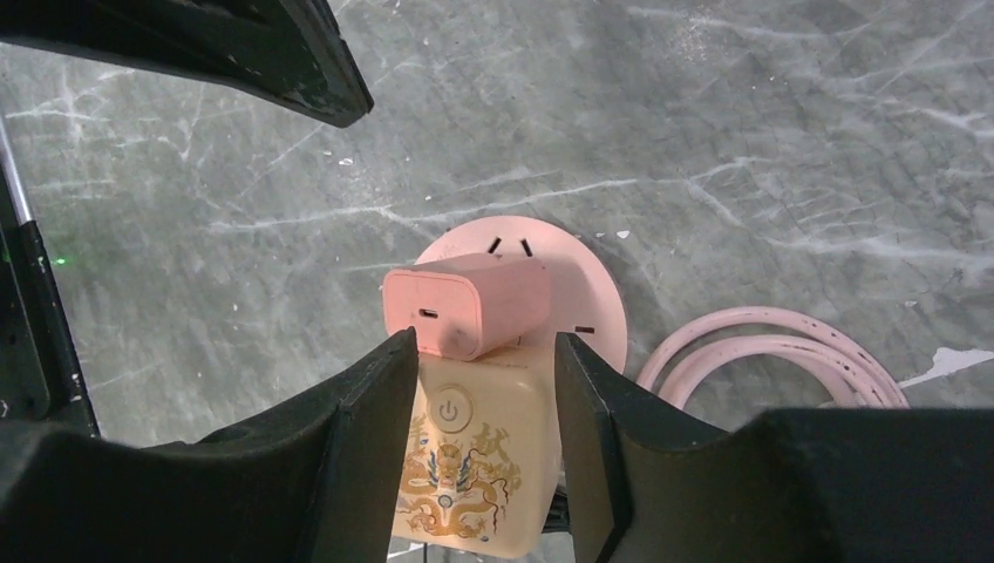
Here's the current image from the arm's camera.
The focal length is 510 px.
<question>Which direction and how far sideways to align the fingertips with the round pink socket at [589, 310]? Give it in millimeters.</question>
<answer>That's 39 millimeters right.</answer>
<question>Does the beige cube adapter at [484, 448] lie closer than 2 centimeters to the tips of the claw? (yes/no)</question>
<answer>no</answer>
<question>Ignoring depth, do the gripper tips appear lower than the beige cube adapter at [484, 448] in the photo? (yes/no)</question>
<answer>No.</answer>
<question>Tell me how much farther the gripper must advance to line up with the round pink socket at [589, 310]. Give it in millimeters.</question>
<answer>It's 40 millimeters.</answer>
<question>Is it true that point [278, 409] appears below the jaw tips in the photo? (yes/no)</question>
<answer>Yes.</answer>
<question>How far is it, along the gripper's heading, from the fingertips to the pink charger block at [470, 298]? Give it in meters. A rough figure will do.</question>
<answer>0.01 meters from the fingertips.</answer>
